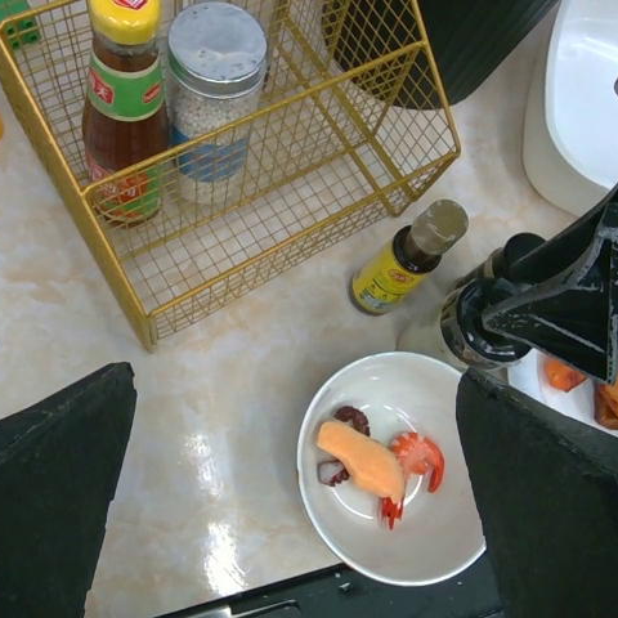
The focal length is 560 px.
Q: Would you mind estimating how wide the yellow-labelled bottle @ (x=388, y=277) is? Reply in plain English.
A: Probably around 1.3 in.
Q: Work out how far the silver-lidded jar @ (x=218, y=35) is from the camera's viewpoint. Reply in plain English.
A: Somewhere near 12.2 in.
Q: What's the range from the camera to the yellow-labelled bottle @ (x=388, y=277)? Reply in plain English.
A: Roughly 16.2 in.
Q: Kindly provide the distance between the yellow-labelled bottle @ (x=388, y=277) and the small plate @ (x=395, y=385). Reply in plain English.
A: Best guess: 3.4 in.
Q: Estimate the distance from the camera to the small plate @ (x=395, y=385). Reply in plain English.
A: Its depth is about 16.9 in.
